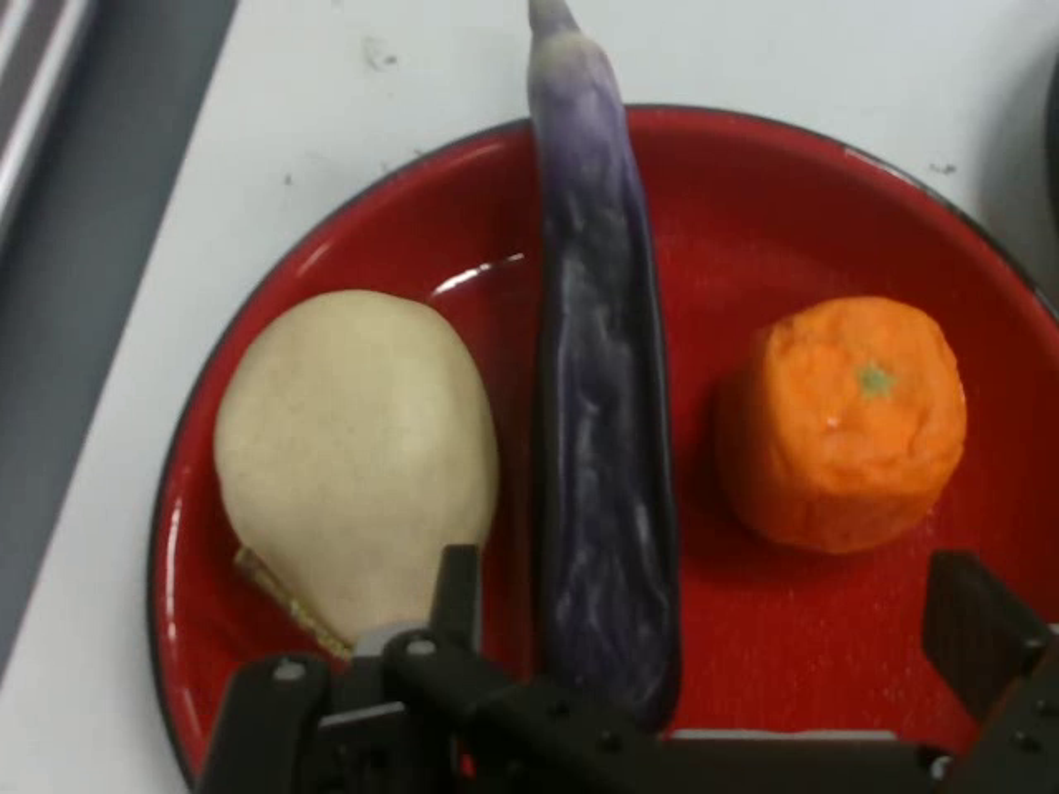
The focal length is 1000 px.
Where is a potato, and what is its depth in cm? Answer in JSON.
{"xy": [356, 465], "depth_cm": 23.0}
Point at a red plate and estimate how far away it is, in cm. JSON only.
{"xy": [743, 182], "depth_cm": 28.8}
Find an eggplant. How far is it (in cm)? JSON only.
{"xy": [601, 412], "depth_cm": 24.8}
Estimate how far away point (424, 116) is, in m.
0.336
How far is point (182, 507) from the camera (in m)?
0.259
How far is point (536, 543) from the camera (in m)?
0.250
